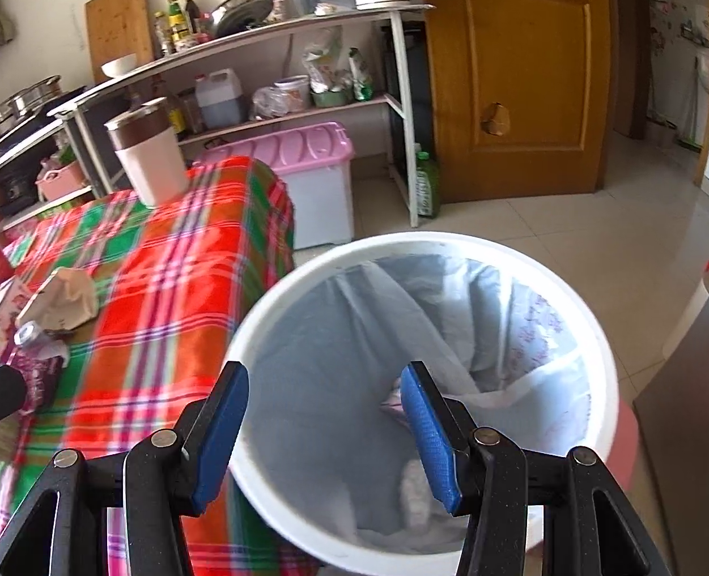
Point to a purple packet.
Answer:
(393, 401)

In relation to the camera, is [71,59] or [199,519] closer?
[199,519]

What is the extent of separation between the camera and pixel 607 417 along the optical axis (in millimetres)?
142

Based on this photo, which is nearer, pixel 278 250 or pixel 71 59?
pixel 278 250

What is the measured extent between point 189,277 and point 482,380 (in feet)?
0.94

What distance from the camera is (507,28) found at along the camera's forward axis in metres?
0.81

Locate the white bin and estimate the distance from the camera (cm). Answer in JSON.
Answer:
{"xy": [602, 372], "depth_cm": 16.3}

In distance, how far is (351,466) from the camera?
0.26 m

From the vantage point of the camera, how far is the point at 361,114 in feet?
4.09

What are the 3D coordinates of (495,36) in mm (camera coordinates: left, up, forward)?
(-474, 796, 839)

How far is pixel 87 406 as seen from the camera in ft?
0.61

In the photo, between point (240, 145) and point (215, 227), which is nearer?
point (215, 227)

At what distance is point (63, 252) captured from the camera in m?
0.36

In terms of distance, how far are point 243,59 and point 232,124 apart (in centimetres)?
27.5

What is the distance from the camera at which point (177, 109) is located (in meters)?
1.05

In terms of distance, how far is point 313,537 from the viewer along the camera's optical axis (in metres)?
0.12

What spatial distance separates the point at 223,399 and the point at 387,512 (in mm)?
230

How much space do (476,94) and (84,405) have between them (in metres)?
1.24

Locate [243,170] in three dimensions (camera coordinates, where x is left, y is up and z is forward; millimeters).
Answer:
(155, 168, 458)

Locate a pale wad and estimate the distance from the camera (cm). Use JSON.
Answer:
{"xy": [411, 492], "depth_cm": 26.1}
